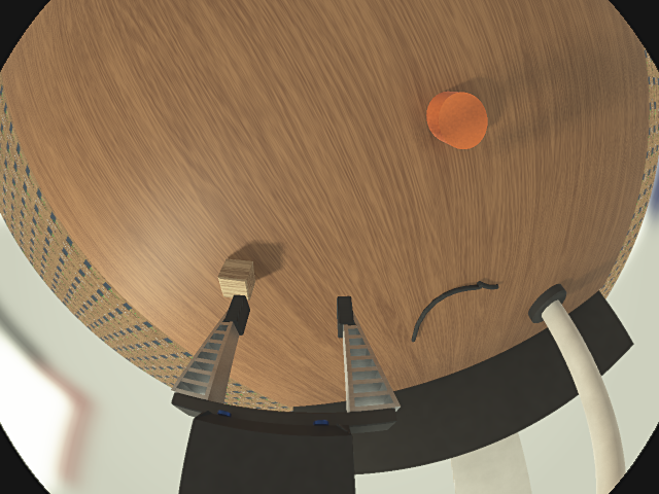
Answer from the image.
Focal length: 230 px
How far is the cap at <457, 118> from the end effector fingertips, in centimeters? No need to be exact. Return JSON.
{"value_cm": 16}

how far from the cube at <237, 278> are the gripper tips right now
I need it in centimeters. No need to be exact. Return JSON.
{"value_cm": 10}

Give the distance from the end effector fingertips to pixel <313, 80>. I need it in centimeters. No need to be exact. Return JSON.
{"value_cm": 14}

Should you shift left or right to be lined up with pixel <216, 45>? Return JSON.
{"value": "left"}

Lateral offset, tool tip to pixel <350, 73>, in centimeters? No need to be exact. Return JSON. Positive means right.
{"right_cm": 4}

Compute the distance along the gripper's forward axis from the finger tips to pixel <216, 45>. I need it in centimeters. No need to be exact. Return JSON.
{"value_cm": 8}

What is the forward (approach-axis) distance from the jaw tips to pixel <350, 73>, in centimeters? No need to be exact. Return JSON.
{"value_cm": 8}

